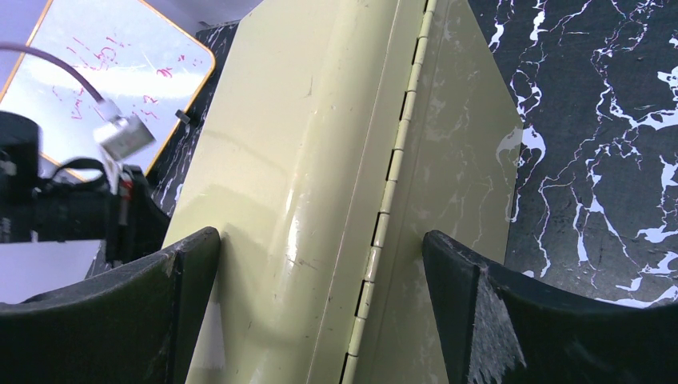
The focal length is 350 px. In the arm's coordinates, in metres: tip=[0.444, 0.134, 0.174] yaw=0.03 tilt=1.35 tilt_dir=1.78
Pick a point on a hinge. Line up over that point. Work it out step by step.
Hinge: at (422, 38)
Going straight down, the gripper lands at: (321, 236)
Error right in the image ≈ 0.058 m
Error up in the image ≈ 0.070 m
Image right, in the arm's axes = (cos(yaw), sin(yaw)) = (cos(0.03), sin(0.03)) = (1.000, 0.030)
Image up, in the arm's axes = (-sin(yaw), cos(yaw)) = (-0.030, 1.000)
Move = error right × image right + error up × image up = 0.058 × (1.000, 0.030) + 0.070 × (-0.030, 1.000) = (0.056, 0.072) m
Target = tip + move = (0.444, 0.134) + (0.056, 0.072) = (0.500, 0.206) m
Distance to move = √(0.056² + 0.072²) = 0.091 m
Already lined up (within 0.02 m)? 0.091 ≥ 0.02, so no
